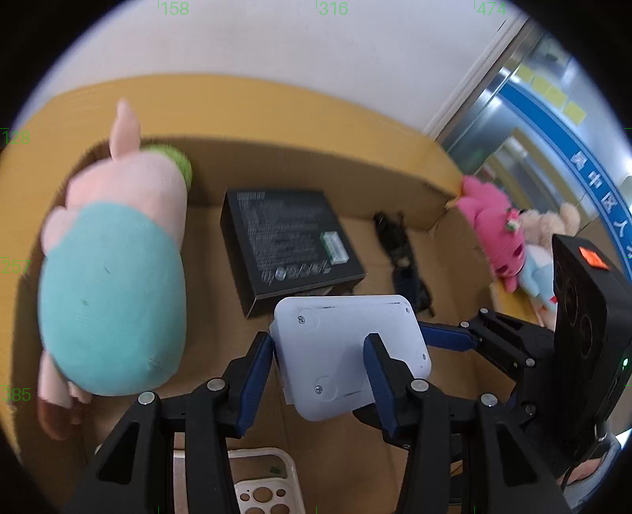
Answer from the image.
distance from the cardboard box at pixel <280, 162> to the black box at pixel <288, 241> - 8.2 centimetres
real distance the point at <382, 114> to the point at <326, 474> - 89.9 centimetres
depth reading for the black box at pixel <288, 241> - 18.5 centimetres
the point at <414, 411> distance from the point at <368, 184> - 24.4 centimetres
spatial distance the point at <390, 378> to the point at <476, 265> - 27.5 centimetres
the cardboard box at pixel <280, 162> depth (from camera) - 20.6 centimetres
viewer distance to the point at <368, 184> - 25.8 centimetres
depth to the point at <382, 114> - 67.0 centimetres
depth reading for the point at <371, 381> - 9.2 centimetres
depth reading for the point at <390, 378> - 7.7 centimetres
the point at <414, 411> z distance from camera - 6.3 centimetres
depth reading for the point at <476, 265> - 27.4 centimetres
